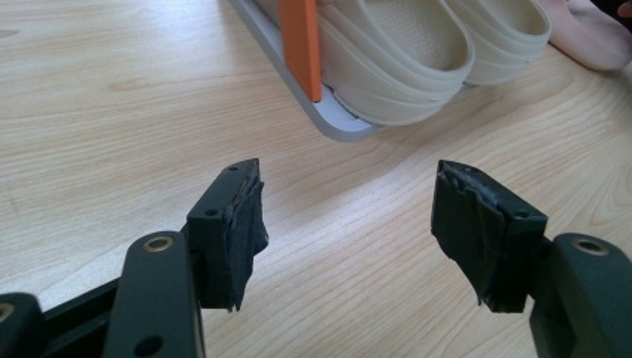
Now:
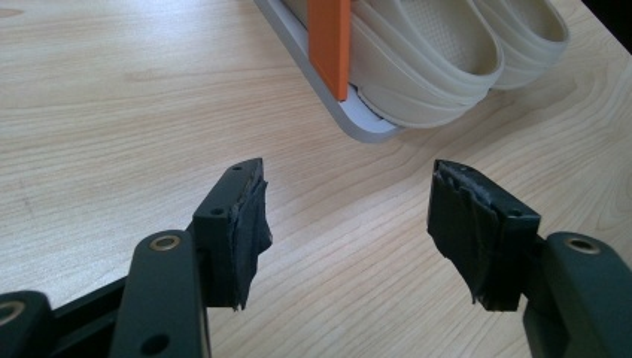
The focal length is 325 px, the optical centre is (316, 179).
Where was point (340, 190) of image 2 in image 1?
[314, 187]
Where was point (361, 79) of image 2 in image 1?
[334, 80]
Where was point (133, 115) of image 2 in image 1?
[115, 122]
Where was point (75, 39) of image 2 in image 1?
[64, 54]
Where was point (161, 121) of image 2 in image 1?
[141, 126]
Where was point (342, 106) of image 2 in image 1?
[316, 107]
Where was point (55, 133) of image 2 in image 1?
[42, 140]
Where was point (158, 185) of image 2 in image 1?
[136, 185]
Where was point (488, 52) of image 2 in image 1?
[460, 48]
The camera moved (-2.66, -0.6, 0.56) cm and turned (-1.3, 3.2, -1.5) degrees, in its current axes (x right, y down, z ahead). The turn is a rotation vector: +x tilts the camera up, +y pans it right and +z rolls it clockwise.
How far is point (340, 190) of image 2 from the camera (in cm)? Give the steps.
In image 1: (314, 187)
Lens distortion: small
With the camera's turn undone = (314, 187) rotated by (1.3, -3.2, 1.5) degrees = (296, 179)
Disparity in x = 296 - 340 = -44 px
Pixels from centre = 296 - 316 = -20 px
Depth = (focal length * move right - pixels from centre * move ahead) / disparity = (325 * (-2.66) - (-20) * 0.56) / (-44) = (-864.5 - (-11.2)) / (-44) = -853.3 / (-44) = 19.4 cm
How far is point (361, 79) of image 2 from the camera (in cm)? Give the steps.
In image 1: (334, 80)
Lens distortion: small
With the camera's turn undone = (334, 80) rotated by (1.3, -3.2, 1.5) degrees = (319, 72)
Disparity in x = 319 - 361 = -42 px
Pixels from centre = 319 - 316 = 3 px
Depth = (focal length * move right - pixels from centre * move ahead) / disparity = (325 * (-2.66) - 3 * 0.56) / (-42) = (-864.5 - 1.68) / (-42) = -866.18 / (-42) = 20.6 cm
